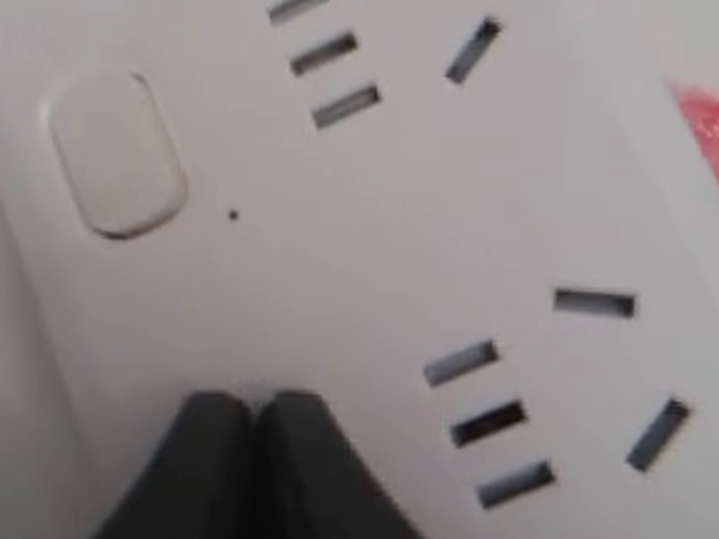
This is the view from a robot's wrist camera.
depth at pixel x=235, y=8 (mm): 129
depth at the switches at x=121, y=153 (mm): 130
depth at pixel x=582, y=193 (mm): 122
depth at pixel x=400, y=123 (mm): 125
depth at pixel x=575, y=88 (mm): 123
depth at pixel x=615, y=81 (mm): 123
